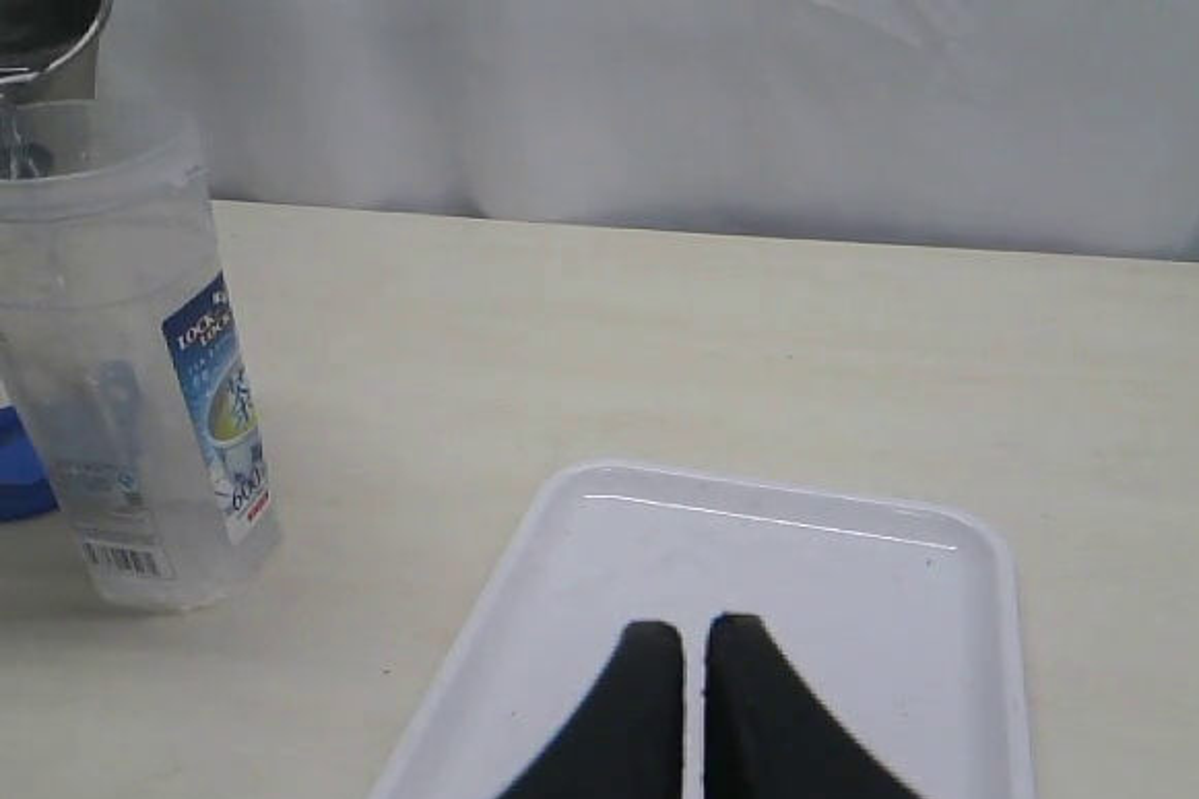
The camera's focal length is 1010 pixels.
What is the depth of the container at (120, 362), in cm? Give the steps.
Real size: about 18.3 cm
Opposite edges: (67, 103), (173, 608)
Size in pixels = sqrt((173 - 67)^2 + (608 - 103)^2) = 516 px
Distance from the camera = focal length * real size / size in pixels = 1010 * 18.3 / 516 = 35.8 cm
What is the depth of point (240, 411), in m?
0.381
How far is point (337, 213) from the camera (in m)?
0.745
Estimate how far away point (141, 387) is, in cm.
34.1
